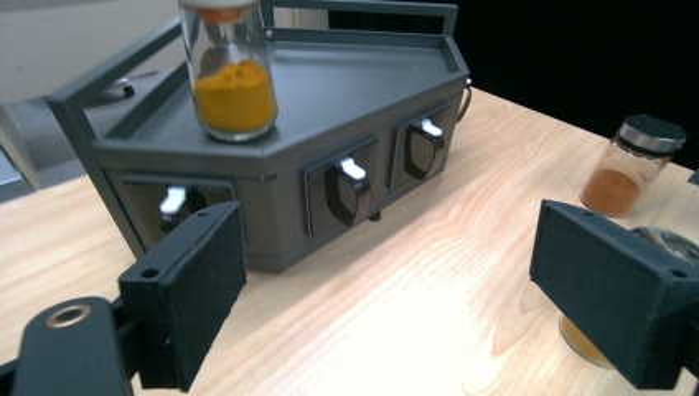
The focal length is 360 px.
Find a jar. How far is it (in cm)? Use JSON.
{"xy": [221, 23], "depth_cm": 24.4}
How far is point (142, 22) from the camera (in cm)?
145.9
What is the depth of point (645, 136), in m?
0.37
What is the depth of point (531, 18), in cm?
87.8
